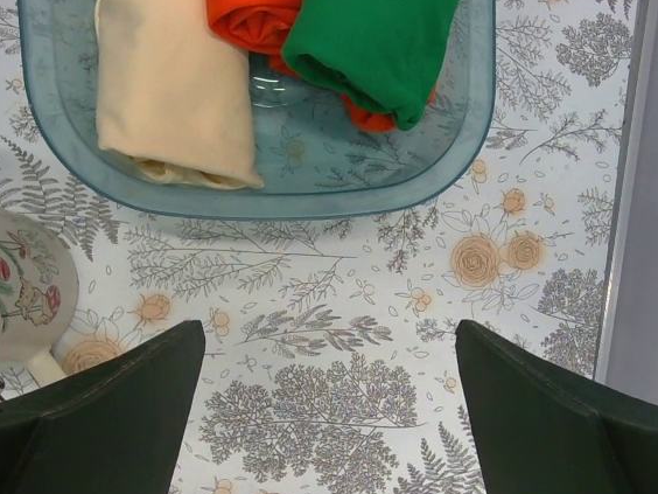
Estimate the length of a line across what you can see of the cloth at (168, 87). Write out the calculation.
Actual size ≈ 8.3 cm
Endpoints: (98, 89), (248, 86)
Size in pixels = √((248 − 98)² + (89 − 86)²) = 150 px
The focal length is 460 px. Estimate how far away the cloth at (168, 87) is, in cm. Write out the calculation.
Depth = focal length × actual size ÷ size in pixels = 460 × 8.3 ÷ 150 = 25.5 cm
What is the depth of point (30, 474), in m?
0.065
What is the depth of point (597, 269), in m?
0.362
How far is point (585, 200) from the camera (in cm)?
36.0
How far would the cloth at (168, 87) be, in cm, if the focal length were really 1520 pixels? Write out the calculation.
Depth = focal length × actual size ÷ size in pixels = 1520 × 8.3 ÷ 150 = 84.1 cm
